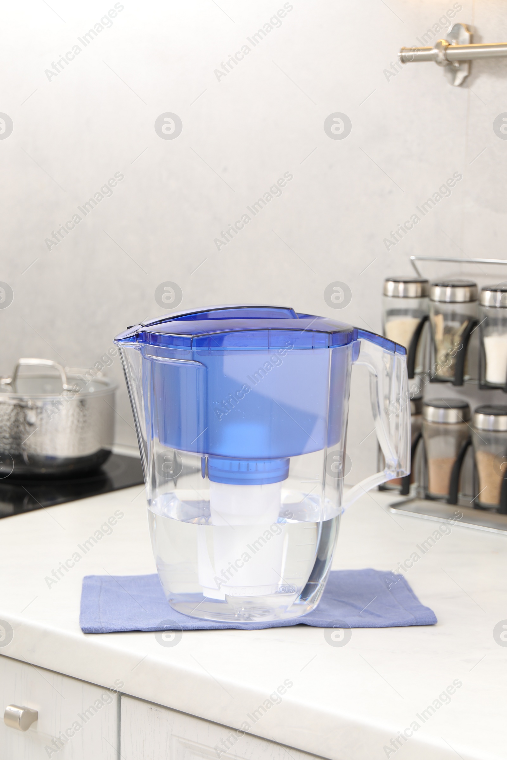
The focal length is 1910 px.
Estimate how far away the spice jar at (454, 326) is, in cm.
178.8
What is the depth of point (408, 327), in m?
1.82
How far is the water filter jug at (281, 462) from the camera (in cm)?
148.2
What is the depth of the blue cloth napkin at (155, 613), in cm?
151.5
